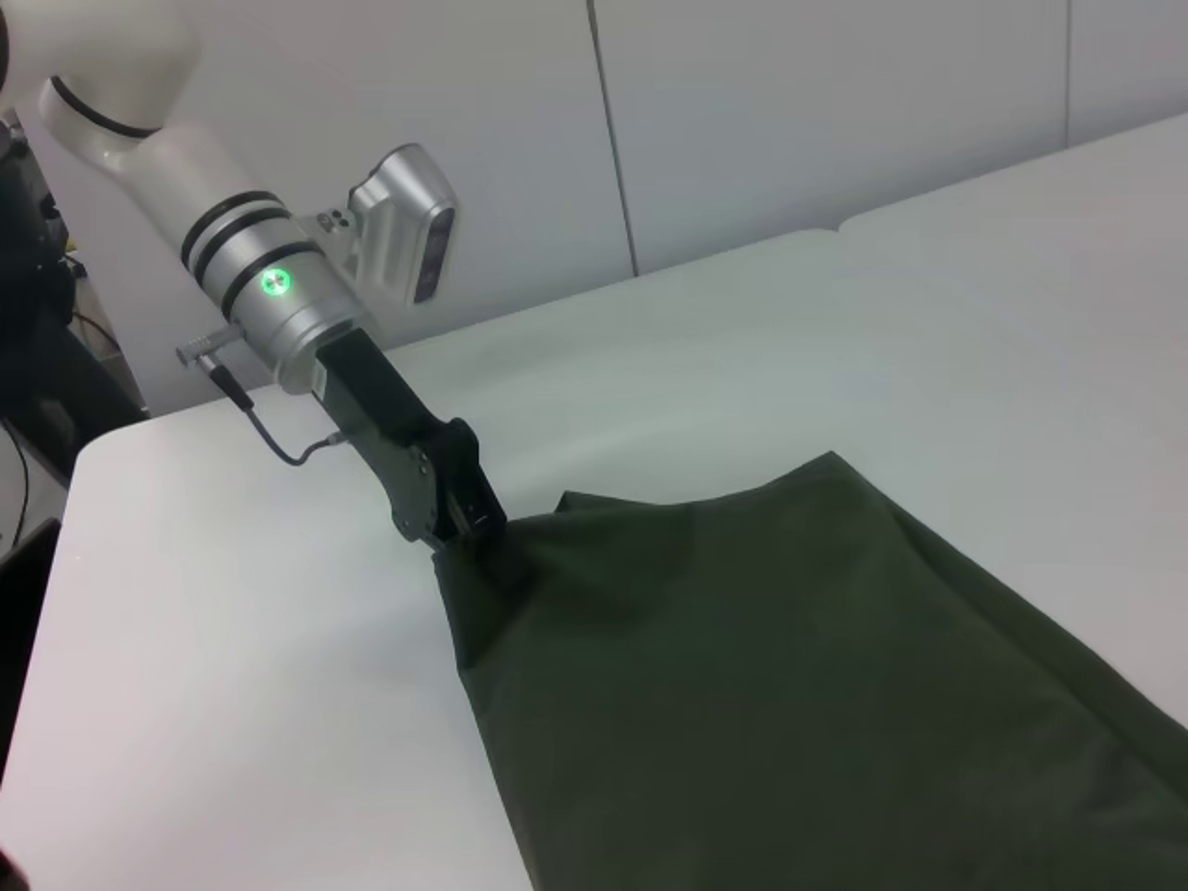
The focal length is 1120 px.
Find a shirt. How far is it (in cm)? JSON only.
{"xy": [800, 685], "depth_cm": 47.3}
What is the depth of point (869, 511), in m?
0.539
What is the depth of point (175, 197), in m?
0.540
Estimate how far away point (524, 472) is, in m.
0.680
